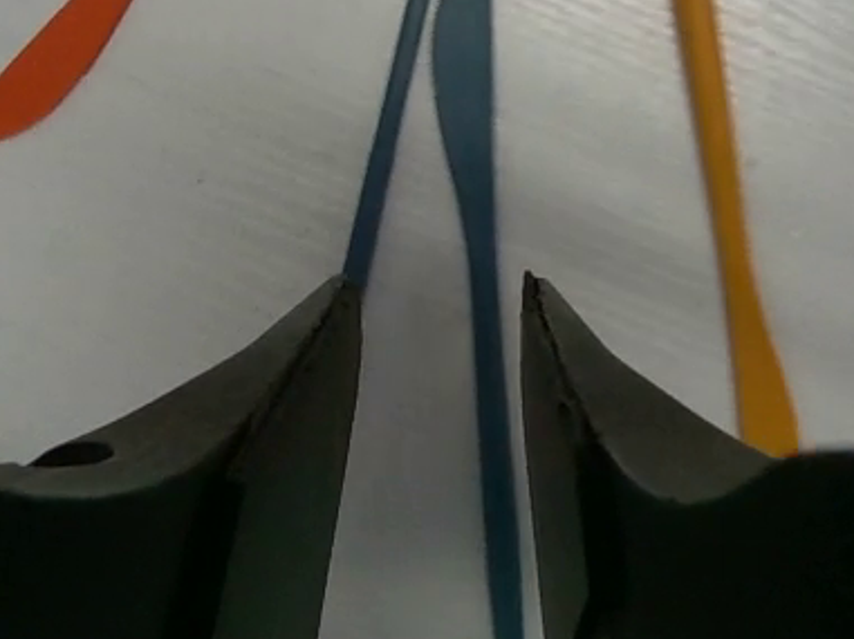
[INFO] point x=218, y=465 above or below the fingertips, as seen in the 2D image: below
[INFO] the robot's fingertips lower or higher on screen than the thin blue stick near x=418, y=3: lower
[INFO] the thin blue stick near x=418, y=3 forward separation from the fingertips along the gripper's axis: 7.8 cm
